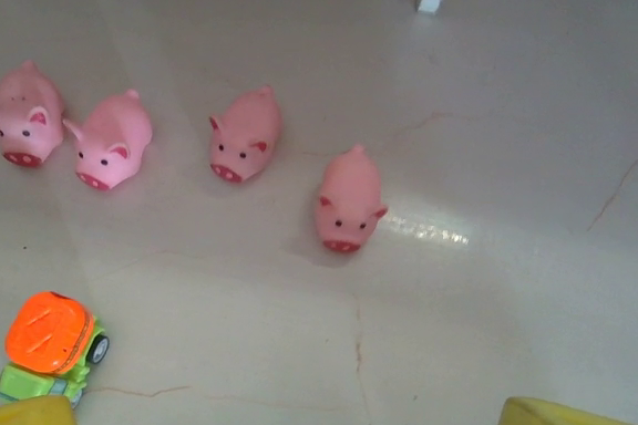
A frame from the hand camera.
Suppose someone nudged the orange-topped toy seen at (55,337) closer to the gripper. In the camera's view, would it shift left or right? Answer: right
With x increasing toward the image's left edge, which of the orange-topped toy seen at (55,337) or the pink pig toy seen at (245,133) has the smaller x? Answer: the pink pig toy
